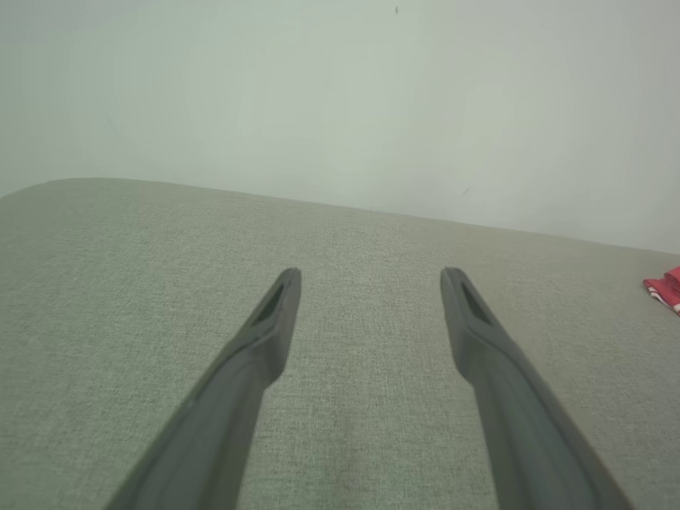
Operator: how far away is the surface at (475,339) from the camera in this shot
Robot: 2.9 in from the camera.
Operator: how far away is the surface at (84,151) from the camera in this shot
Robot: 22.2 in from the camera.
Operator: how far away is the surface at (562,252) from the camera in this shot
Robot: 16.2 in from the camera.
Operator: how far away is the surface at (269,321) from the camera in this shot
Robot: 3.4 in from the camera.
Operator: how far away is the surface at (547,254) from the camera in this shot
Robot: 15.5 in from the camera.
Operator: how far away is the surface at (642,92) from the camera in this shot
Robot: 20.8 in from the camera.
